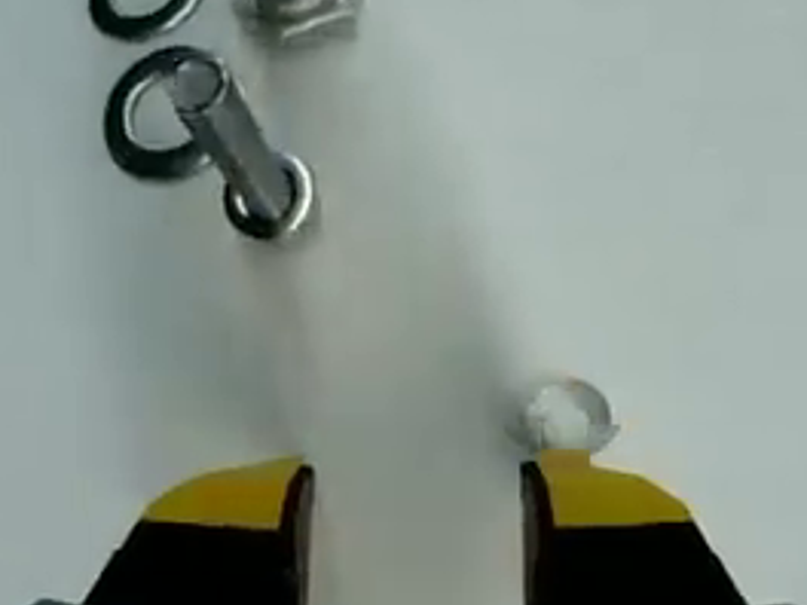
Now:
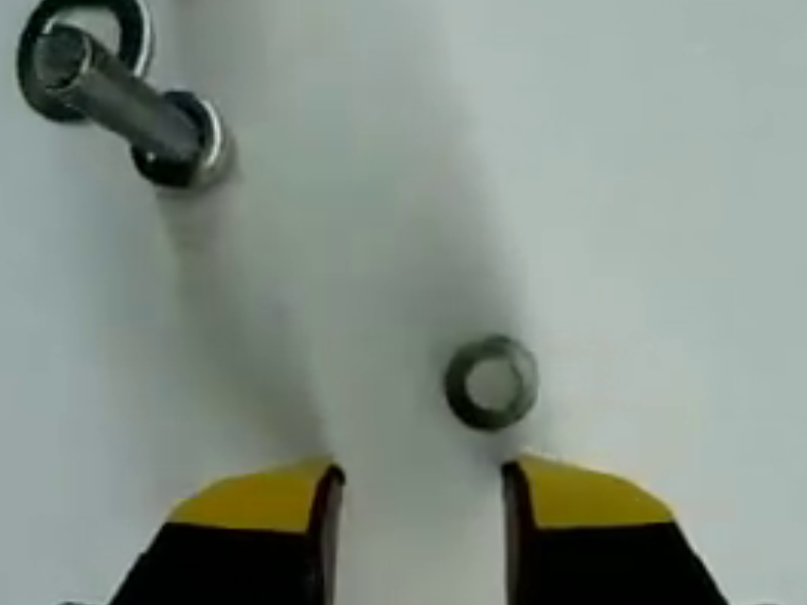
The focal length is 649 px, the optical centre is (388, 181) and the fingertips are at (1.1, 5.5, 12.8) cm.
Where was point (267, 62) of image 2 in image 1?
[350, 130]
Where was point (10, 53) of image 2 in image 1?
[97, 112]
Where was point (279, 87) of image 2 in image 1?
[361, 152]
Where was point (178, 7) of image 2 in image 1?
[267, 77]
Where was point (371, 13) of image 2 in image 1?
[443, 88]
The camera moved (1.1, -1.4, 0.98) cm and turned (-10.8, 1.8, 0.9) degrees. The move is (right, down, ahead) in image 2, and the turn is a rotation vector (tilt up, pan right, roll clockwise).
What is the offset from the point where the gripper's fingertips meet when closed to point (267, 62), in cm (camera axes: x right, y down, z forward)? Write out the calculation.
Same point in image 1: (350, 130)
Lens distortion: small
With the camera's turn undone = (350, 130) rotated by (10.8, -1.8, -0.9) degrees = (326, 4)
Parallax in x = 326 − 267 = 59 px
Pixels from centre = 326 − 388 = -62 px
Depth = (focal length × move right − pixels from centre × move ahead) ÷ parallax = (649 × 1.1 − (-62) × 0.98) ÷ 59 = (713.9 − (-60.76)) ÷ 59 = 774.66 ÷ 59 = 13.1 cm
Right of the camera = (x − centre x) × depth ÷ focal length = (267 − 388) × 13.1 ÷ 649 = -2.4 cm
Down from the camera = (y − centre y) × depth ÷ focal length = (62 − 181) × 13.1 ÷ 649 = -2.4 cm
Offset = (right, down, depth) − fingertips = (-2.4, -2.4, 13.1) − (1.1, 5.5, 12.8) = (-3.5, -7.9, 0.3) cm
Would the fingertips close on that exact spot? no
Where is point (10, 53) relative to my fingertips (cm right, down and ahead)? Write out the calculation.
Same point in image 1: (97, 112)
Lens distortion: too large to triangulate
Depth ≈ 13.6 cm
Right of the camera ≈ -9.2 cm
Down from the camera ≈ -3.1 cm
Offset = (right, down, depth) − fingertips = (-9.2, -3.1, 13.6) − (1.1, 5.5, 12.8) = (-10.3, -8.6, 0.8) cm
Would the fingertips close on that exact spot? no
